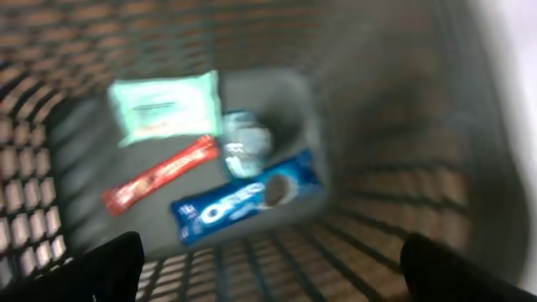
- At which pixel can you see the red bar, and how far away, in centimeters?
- [159, 174], 36 cm
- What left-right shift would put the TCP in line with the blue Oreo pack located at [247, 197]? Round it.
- Left 3 cm
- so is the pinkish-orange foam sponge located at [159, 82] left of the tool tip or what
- I can't answer that: there isn't a pinkish-orange foam sponge in the photo.
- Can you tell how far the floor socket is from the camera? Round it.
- I can't find the floor socket in this picture.
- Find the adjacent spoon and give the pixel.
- I can't spot any adjacent spoon.
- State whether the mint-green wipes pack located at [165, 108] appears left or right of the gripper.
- Left
